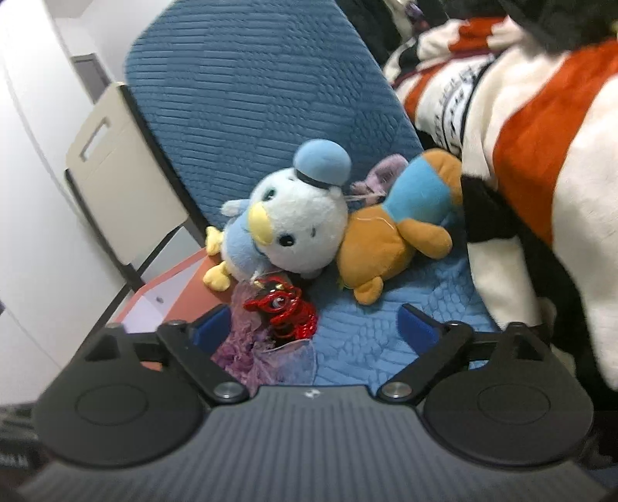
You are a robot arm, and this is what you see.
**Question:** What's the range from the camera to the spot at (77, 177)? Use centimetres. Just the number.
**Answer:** 49.7

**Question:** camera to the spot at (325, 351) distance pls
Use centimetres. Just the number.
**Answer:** 28.6

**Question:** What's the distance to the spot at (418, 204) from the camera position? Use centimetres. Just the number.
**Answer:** 27.0

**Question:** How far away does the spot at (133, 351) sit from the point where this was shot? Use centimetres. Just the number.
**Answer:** 7.0

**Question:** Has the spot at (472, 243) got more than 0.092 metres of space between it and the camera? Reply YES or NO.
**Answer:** YES

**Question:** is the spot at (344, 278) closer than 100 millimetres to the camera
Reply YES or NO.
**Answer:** NO

